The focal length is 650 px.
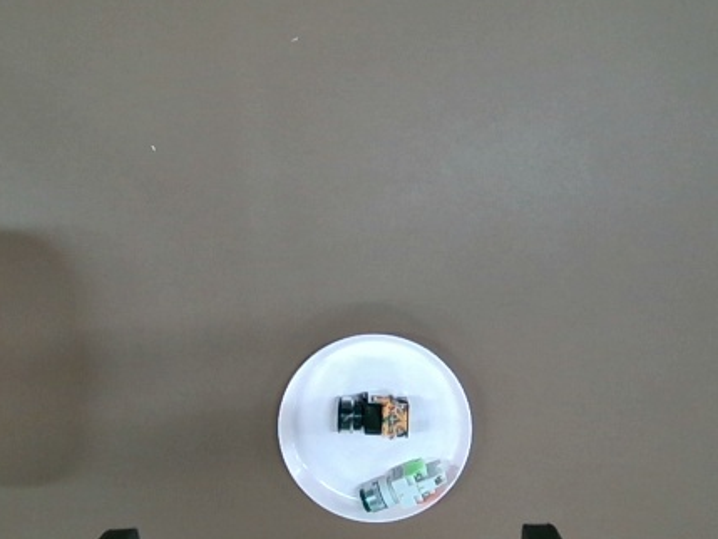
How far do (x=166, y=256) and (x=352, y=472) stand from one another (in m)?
0.276

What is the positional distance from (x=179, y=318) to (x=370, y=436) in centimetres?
21.7

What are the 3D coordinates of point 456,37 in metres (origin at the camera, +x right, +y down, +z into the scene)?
(0.089, -0.212, 0.602)

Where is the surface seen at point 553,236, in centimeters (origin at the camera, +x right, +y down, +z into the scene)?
(18.2, -3.0, 60.6)

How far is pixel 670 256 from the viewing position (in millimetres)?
601

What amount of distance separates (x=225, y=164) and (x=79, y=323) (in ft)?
0.694

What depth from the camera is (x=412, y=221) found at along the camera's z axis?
613 millimetres

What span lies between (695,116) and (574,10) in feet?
0.483

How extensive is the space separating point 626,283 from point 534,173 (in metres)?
0.136

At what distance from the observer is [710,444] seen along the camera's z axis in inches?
23.90

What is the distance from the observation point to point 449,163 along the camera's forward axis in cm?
60.8

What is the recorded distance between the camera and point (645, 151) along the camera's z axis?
598 mm

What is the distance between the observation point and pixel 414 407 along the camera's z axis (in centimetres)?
61.8

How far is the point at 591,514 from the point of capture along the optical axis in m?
0.617

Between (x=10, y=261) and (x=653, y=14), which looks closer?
(x=653, y=14)

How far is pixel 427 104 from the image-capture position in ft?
1.989

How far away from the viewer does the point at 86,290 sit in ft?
2.077

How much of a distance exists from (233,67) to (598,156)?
0.348 metres

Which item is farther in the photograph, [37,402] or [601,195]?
[37,402]

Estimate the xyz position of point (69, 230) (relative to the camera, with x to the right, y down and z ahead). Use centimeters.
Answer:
(-27.8, -3.7, 63.1)
